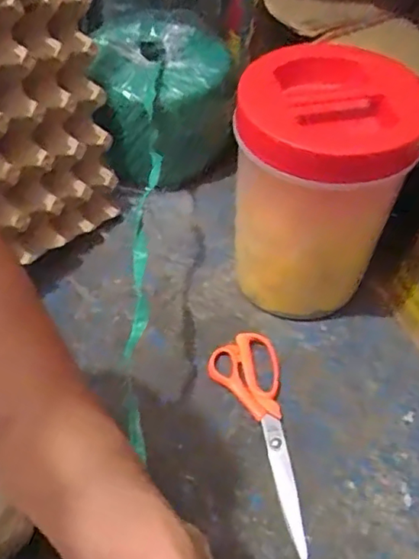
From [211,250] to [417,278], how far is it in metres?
0.239

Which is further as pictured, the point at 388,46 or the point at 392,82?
the point at 388,46

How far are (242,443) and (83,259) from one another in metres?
0.300

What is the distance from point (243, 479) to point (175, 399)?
0.106 m

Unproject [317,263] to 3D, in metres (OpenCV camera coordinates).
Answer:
(0.104, -0.016, 0.549)

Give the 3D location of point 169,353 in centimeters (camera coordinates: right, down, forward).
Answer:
(-4.2, 7.9, 59.3)

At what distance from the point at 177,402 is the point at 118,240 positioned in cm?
25.7

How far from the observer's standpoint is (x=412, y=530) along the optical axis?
48.6cm

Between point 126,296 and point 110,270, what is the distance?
0.059m

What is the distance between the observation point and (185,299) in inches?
25.70

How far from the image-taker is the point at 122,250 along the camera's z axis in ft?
2.385

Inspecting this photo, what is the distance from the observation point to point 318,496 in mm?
500

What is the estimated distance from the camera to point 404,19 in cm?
63.0

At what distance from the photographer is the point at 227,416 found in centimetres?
55.1

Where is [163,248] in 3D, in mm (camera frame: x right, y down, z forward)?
(-57, -38, 700)

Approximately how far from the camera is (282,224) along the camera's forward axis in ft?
1.722

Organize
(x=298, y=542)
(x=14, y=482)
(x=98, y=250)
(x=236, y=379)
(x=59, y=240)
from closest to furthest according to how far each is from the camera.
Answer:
(x=14, y=482), (x=298, y=542), (x=236, y=379), (x=59, y=240), (x=98, y=250)

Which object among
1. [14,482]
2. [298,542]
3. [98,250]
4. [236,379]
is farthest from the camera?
[98,250]

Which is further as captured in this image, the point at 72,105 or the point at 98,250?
the point at 98,250

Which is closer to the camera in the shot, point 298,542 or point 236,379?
point 298,542

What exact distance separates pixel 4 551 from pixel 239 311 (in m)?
0.335

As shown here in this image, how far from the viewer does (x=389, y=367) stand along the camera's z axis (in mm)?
593

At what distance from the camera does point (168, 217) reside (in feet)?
2.427
